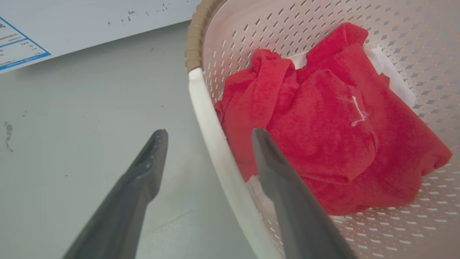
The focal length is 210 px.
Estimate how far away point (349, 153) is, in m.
0.191
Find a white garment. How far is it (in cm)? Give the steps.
Position in the image: (380, 61)
Opposite edges: (370, 48), (412, 106)
Span in the image = sqrt((412 - 370)^2 + (106 - 48)^2) = 72 px
Physical span: about 9.6 cm
Depth = focal length * physical span / span in the image = 210 * 9.6 / 72 = 28.0 cm
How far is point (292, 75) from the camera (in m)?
0.226
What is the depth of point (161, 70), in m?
0.311
